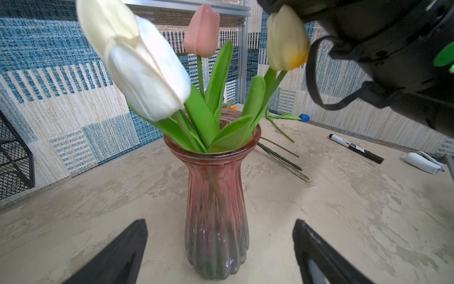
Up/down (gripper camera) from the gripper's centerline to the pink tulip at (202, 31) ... up
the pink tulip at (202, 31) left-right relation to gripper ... left
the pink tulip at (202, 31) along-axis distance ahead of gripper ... 119 mm
